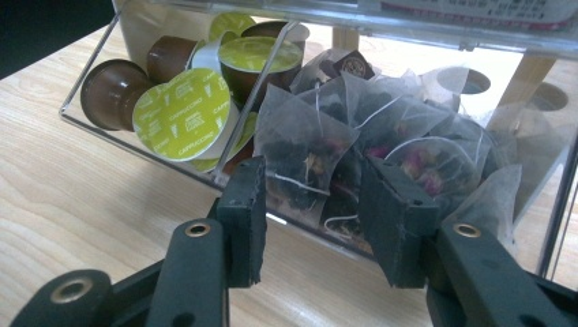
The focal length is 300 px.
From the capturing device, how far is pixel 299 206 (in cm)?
13.9

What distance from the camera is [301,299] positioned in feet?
0.575

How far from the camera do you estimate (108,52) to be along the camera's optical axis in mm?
208

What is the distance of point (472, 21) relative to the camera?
0.329ft

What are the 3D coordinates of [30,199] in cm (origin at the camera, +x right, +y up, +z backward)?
(-21.9, -3.1, -25.0)

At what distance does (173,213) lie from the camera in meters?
0.226

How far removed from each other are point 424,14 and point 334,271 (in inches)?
5.73

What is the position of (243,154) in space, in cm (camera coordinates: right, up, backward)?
(-2.6, 0.5, -17.0)

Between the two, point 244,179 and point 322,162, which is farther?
point 322,162

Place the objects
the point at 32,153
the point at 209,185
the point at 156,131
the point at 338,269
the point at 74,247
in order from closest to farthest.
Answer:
the point at 209,185 < the point at 156,131 < the point at 338,269 < the point at 74,247 < the point at 32,153

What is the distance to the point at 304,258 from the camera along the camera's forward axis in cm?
19.2

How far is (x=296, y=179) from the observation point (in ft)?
0.463

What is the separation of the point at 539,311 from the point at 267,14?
14.1cm

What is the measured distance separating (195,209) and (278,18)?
0.151m

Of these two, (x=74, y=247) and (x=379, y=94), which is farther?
(x=74, y=247)

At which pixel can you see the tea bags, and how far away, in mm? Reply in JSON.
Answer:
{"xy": [382, 146], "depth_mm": 160}

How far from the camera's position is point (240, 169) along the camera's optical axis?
9.5cm

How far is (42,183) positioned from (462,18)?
32.9cm
